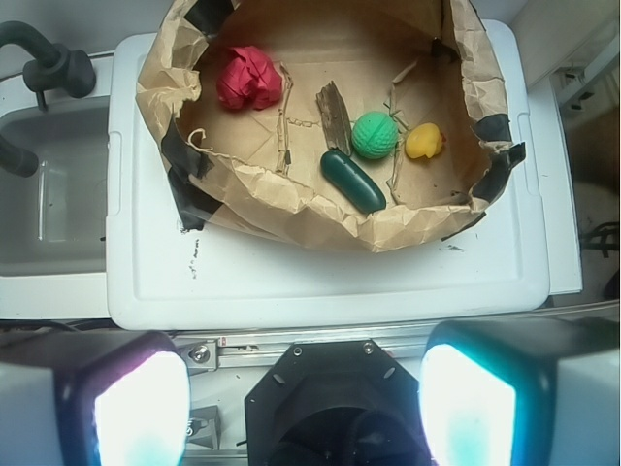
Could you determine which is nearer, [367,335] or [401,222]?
[401,222]

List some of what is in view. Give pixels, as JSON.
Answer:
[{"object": "wood chip", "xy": [335, 114]}]

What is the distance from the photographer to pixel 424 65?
301 millimetres

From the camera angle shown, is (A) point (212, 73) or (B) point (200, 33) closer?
(B) point (200, 33)

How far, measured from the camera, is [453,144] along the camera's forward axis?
0.280 m

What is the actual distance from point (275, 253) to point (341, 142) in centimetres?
12.1

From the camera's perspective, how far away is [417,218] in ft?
0.633

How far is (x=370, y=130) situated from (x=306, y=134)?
2.46 inches

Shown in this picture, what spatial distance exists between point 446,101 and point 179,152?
0.242 meters

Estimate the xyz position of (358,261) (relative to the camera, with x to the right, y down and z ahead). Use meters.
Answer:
(0.058, 0.022, 0.293)

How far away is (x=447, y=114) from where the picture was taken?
11.27 inches

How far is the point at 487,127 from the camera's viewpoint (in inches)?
7.51

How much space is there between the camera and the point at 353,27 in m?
0.298

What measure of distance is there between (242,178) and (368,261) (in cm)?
15.5

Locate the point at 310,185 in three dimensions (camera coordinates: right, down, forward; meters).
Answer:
(0.015, -0.048, 0.299)

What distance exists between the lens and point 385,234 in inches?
7.59

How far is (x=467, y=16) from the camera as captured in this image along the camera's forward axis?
0.653 ft
